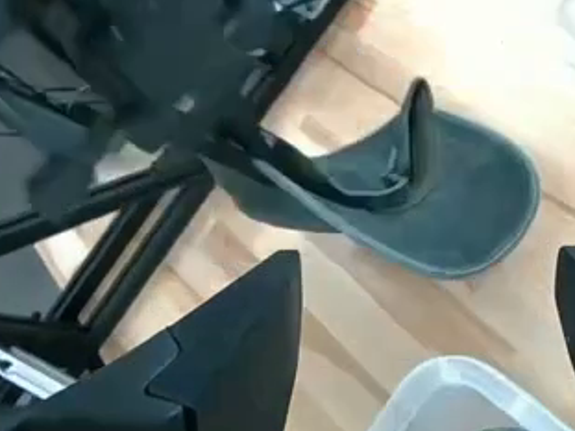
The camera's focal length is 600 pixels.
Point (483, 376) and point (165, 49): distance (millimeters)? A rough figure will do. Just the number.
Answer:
201
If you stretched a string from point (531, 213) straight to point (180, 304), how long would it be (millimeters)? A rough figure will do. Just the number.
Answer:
349
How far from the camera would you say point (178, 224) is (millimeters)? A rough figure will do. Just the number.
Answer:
621
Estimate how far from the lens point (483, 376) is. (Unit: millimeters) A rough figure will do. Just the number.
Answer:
269
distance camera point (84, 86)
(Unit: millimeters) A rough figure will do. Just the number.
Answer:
264
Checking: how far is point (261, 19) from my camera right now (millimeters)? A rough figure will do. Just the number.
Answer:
265
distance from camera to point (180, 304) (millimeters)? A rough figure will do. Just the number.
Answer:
605
